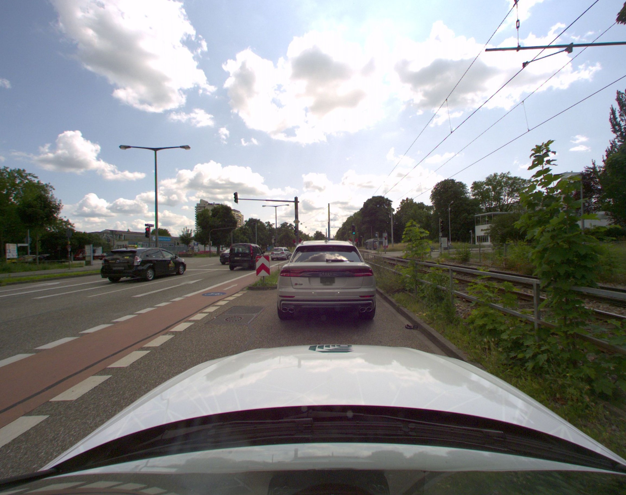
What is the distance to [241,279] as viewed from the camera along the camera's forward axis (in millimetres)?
12785

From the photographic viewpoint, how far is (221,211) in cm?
6078

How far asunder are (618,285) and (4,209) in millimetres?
76617

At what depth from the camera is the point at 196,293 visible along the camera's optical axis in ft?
29.5

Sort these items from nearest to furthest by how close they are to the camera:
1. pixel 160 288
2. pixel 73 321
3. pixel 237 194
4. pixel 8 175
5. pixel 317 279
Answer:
pixel 317 279 < pixel 73 321 < pixel 160 288 < pixel 237 194 < pixel 8 175

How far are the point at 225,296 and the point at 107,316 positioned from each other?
298 centimetres

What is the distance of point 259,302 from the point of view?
7367 millimetres

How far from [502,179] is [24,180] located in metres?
105

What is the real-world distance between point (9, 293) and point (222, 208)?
175ft

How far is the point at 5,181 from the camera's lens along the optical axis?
47.9 m

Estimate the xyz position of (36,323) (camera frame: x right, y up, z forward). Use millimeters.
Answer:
(-5616, -1531, 5719)

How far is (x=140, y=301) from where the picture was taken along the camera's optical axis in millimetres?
7866

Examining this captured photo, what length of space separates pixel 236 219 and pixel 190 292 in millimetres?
57596

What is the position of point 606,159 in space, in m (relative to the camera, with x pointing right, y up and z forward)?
(12.42, 3.66, 10.47)

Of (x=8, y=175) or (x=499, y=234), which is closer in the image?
(x=499, y=234)

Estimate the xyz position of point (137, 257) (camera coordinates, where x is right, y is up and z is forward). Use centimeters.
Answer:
(-776, -42, 1220)

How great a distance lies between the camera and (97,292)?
32.3ft

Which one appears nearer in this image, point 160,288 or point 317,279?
point 317,279

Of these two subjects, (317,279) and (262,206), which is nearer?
(317,279)

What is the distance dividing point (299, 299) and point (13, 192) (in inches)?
2862

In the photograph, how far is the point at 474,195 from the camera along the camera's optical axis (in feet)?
244

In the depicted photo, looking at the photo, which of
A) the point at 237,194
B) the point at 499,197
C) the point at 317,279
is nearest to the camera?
the point at 317,279

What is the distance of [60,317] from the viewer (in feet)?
20.3
